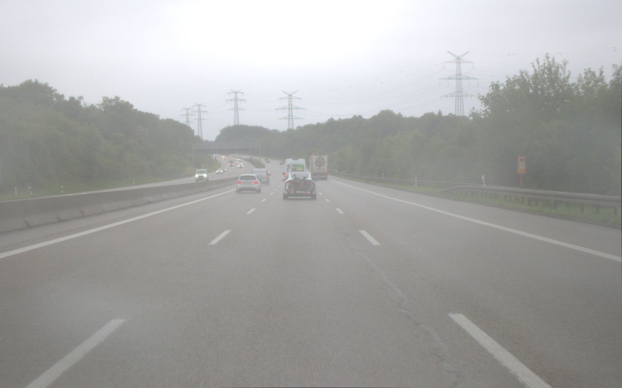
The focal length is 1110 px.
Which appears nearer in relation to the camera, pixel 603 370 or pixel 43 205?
pixel 603 370

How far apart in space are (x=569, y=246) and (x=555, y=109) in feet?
142

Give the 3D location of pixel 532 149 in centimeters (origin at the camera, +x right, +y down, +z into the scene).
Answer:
(1256, -228, 6231)

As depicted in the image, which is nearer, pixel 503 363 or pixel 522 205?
pixel 503 363

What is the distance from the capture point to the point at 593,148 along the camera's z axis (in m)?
55.1

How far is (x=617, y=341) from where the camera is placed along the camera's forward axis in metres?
10.3

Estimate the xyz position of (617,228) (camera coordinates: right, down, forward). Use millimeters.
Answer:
(8603, 1051, 30904)

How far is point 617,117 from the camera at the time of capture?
4899 centimetres

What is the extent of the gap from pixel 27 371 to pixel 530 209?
121ft

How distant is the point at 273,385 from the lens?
8.06 m

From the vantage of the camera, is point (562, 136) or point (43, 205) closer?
point (43, 205)

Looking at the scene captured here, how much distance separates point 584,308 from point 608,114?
44.2m

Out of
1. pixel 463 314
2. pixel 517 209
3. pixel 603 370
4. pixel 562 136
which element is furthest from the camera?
pixel 562 136

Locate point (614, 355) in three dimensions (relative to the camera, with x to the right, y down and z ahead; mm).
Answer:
(2614, 1408, 9509)

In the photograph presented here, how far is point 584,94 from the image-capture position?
64.7 m

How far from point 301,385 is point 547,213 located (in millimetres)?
33953

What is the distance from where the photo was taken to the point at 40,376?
331 inches

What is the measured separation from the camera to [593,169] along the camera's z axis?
53.8 metres

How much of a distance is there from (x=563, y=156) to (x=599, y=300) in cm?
4693

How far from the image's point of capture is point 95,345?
9.91m

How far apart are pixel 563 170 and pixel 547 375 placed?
52.7 m

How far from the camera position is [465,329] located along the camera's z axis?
11.0 meters

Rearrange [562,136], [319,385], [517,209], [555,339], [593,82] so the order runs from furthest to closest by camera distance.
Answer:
[593,82] → [562,136] → [517,209] → [555,339] → [319,385]
